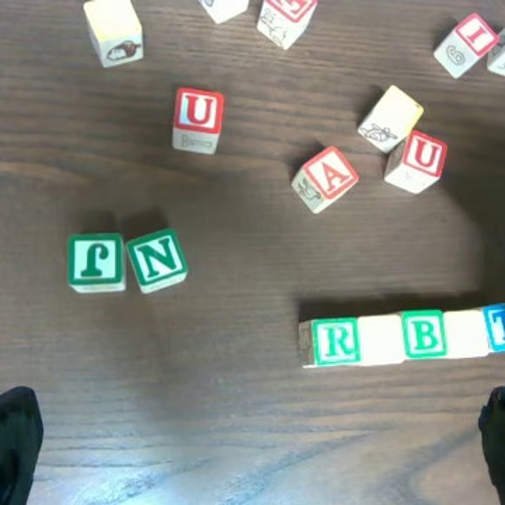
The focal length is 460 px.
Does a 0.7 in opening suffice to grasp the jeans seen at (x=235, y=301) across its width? I don't see any jeans in this image.
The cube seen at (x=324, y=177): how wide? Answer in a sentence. I'd say 1.6 in.
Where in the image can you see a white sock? The camera can't see the white sock from here.
